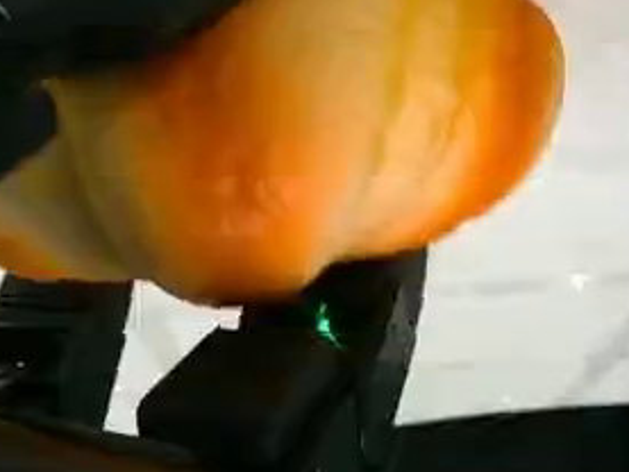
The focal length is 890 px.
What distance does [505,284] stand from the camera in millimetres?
287

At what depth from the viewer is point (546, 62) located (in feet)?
0.45

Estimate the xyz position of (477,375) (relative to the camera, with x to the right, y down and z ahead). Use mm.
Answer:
(69, 60, 384)

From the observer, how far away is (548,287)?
29.2cm

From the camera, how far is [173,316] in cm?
29.3

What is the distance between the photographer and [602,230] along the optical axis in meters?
0.25

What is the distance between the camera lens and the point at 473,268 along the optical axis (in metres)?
0.27

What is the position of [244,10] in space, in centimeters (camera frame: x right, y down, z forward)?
(-0.8, -2.4, 9.6)

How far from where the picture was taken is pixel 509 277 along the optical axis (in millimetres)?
283

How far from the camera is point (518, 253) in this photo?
265 millimetres

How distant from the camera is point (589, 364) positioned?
0.38 meters
